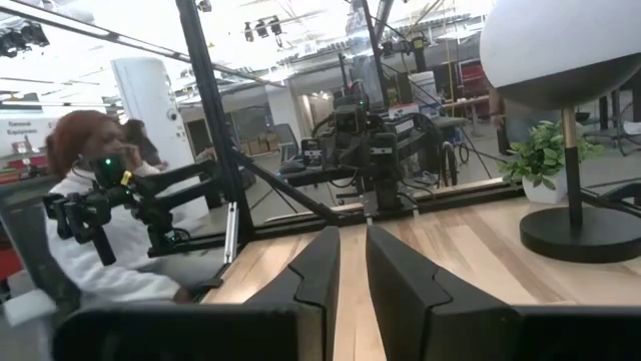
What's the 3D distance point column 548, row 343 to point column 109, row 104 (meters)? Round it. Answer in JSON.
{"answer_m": 5.2}
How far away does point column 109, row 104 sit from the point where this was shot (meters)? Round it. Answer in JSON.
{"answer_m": 4.3}
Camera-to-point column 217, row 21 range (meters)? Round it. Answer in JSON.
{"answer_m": 4.4}
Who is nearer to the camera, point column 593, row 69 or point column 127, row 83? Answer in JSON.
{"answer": "point column 593, row 69"}
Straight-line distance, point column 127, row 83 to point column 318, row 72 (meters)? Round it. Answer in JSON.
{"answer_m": 2.3}
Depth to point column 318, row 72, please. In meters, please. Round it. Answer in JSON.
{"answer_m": 4.5}
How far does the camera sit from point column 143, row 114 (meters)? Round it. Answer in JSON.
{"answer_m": 3.6}
